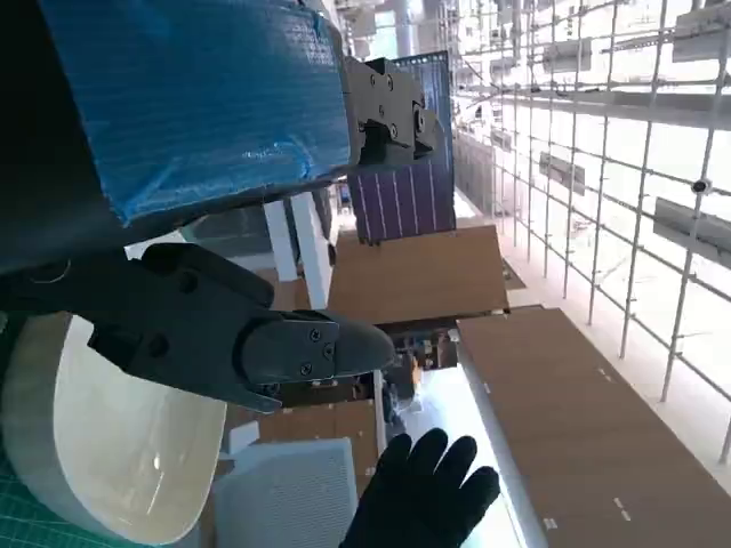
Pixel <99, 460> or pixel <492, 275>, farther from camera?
Pixel <492, 275>
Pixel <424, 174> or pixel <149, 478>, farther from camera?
Pixel <424, 174>
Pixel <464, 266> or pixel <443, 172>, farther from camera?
Pixel <464, 266>
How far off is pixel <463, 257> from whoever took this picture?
Approx. 436 cm
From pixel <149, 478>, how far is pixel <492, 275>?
Approx. 409 cm
